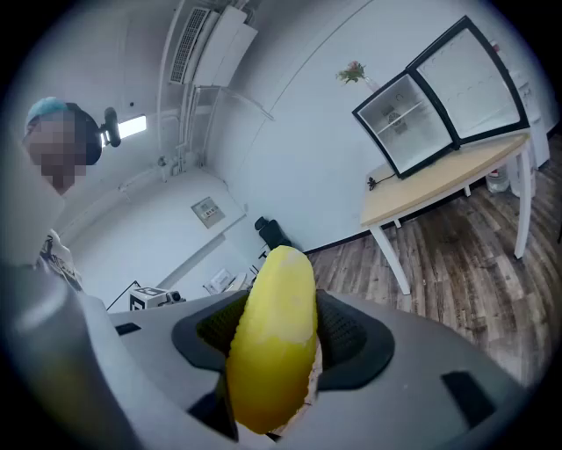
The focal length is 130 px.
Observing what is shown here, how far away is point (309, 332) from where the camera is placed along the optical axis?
0.072 meters

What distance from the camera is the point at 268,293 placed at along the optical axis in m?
0.084

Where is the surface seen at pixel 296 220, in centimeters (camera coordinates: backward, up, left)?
(-219.4, 8.4, -25.4)

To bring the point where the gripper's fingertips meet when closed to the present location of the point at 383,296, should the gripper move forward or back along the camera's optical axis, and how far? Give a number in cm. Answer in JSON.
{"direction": "forward", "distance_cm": 73.9}

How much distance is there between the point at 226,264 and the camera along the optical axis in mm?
2199

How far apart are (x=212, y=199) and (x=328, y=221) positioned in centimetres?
219.7

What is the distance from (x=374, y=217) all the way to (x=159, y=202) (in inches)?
117.00

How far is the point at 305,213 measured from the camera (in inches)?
79.88

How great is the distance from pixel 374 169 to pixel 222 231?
8.203 feet

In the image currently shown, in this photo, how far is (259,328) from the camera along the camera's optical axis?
69mm

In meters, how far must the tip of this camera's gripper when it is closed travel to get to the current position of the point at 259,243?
2.634

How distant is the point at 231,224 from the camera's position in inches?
98.36

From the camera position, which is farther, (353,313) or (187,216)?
(187,216)

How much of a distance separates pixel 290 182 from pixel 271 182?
1.103 feet

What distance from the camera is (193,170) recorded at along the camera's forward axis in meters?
2.459

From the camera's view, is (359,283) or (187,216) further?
(187,216)

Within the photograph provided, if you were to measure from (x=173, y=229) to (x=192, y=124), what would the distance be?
1.822 meters

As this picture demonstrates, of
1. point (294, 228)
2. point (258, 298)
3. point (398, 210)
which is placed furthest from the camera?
point (294, 228)

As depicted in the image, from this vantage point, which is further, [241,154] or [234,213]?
[234,213]

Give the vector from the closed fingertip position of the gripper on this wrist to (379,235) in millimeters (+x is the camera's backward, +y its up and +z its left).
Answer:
(-521, -1, -545)

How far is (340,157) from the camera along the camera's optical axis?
1.354 m

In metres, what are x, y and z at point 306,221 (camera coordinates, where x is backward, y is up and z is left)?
(-2.113, 0.053, -0.401)

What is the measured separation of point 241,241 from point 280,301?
2.550 metres

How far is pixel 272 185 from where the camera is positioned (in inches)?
82.42

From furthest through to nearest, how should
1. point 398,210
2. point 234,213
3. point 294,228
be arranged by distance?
point 234,213 → point 294,228 → point 398,210

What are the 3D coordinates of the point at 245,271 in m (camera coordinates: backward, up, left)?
(-2.327, -0.844, 0.655)

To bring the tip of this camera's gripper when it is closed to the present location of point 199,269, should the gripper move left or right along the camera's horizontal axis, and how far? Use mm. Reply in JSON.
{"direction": "left", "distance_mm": 1334}
